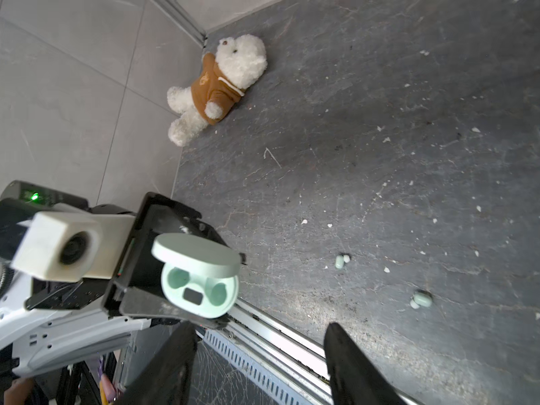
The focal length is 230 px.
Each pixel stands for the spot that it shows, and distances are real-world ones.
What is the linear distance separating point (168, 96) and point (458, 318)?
77.5cm

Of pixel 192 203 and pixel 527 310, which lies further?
pixel 192 203

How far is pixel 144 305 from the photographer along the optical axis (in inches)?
6.55

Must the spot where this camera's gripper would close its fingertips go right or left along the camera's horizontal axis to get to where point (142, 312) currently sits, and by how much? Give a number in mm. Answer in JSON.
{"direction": "left", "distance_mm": 91}

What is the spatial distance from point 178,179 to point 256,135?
1.043ft

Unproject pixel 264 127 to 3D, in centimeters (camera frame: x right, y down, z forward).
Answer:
(-1.6, -17.2, 55.7)

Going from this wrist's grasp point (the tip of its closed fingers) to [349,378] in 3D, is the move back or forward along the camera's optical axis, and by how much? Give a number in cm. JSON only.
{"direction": "back", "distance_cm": 2.3}

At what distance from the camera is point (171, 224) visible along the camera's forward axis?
18.2 centimetres

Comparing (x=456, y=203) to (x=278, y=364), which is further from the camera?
(x=278, y=364)

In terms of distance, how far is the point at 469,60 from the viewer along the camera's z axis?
1.157 ft

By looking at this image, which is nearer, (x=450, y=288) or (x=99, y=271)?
(x=99, y=271)

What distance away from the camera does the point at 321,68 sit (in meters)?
0.494

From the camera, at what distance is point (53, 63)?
52.4 centimetres

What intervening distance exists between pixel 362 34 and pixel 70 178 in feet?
2.508

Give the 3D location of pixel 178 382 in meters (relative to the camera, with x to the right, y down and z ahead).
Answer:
(-0.031, 0.057, 0.075)

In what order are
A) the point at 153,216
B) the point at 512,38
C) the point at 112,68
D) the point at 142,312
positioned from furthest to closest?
the point at 112,68, the point at 512,38, the point at 153,216, the point at 142,312

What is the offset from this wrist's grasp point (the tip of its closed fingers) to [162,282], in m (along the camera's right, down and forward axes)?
(-0.075, 0.005, 0.070)

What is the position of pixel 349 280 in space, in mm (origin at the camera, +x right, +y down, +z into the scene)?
(136, 126, 395)

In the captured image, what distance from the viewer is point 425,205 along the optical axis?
13.90 inches

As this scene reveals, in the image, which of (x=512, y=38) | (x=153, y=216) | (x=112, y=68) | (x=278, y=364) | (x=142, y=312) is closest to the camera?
(x=142, y=312)

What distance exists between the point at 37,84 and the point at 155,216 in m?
0.612

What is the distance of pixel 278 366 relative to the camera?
439mm

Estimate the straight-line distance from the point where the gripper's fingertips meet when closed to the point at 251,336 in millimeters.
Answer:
446

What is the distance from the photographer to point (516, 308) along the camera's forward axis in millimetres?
288

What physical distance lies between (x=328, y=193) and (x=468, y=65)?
27.0 centimetres

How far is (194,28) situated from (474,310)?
3.279 feet

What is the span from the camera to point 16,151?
49.4 cm
